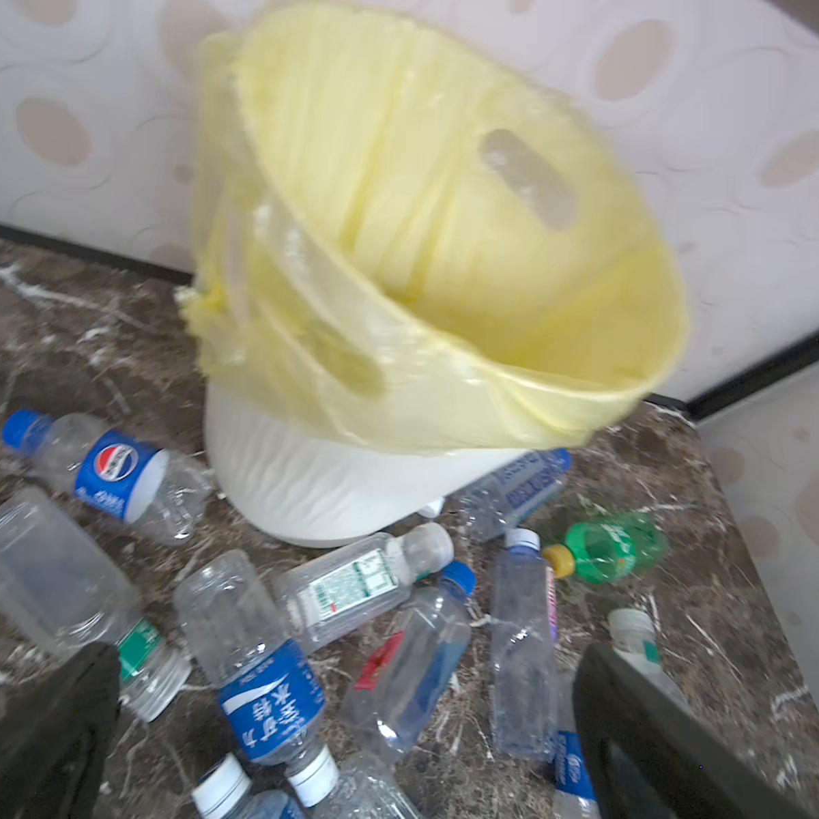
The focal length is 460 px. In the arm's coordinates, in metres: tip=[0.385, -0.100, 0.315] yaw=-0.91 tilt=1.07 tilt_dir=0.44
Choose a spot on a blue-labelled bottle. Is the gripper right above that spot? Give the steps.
Blue-labelled bottle: pixel (249, 655)
Going straight down, the gripper lands at: (185, 710)
Error right in the picture ≈ 0.031 m
Error up in the picture ≈ 0.029 m
Picture right, in the arm's axes = (cos(yaw), sin(yaw)) = (cos(-0.91), sin(-0.91)) = (0.614, -0.790)
Picture up, in the arm's axes = (-sin(yaw), cos(yaw)) = (0.790, 0.614)
Move = error right × picture right + error up × picture up = 0.031 × (0.614, -0.790) + 0.029 × (0.790, 0.614) = (0.042, -0.007) m
New position = tip + move = (0.385, -0.100) + (0.042, -0.007) = (0.427, -0.107) m
Length of the move = √(0.042² + (-0.007)²) = 0.043 m
Lined up (within 0.02 m)? 0.043 ≥ 0.02, so no
